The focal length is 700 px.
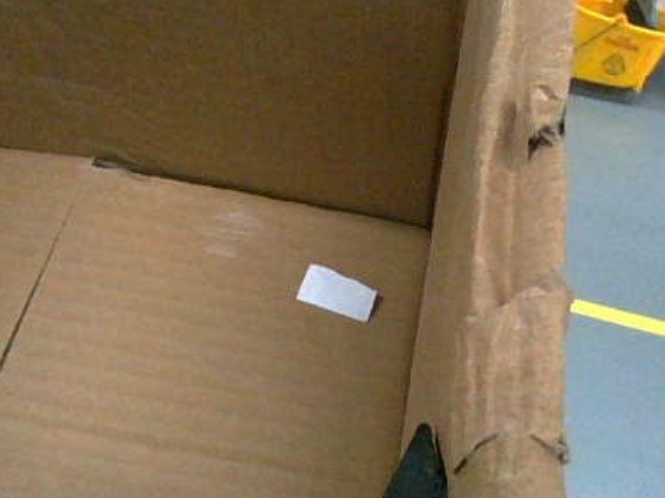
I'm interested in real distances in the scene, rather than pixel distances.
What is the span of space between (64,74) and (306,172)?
9.8 cm

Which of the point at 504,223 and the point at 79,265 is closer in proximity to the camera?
the point at 504,223

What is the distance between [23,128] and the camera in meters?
0.319

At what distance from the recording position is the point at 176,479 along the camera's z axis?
252 millimetres

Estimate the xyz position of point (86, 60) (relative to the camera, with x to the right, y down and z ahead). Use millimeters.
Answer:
(-89, -68, 269)

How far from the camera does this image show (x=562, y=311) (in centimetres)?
7.1

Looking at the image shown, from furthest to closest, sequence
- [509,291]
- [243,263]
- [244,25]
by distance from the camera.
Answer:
[243,263], [244,25], [509,291]

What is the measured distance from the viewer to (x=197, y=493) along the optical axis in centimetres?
24.9

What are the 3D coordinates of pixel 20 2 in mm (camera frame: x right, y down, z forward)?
(-104, -83, 251)

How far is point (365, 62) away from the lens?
23.5 centimetres

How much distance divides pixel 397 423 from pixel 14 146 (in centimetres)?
21.2

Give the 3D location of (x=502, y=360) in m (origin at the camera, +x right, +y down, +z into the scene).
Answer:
(0.018, 0.012, 0.072)

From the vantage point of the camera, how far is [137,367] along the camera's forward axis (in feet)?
0.902

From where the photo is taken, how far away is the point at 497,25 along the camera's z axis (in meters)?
0.104

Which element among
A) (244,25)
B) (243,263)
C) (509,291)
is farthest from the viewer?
(243,263)

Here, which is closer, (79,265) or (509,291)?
(509,291)

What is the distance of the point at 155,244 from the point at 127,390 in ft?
0.212

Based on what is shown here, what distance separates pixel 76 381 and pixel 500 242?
0.230 metres

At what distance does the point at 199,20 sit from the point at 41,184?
128 mm

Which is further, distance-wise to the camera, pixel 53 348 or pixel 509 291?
pixel 53 348

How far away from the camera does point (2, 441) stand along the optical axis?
261 mm

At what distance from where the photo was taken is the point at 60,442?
0.260 metres

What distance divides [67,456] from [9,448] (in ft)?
0.070
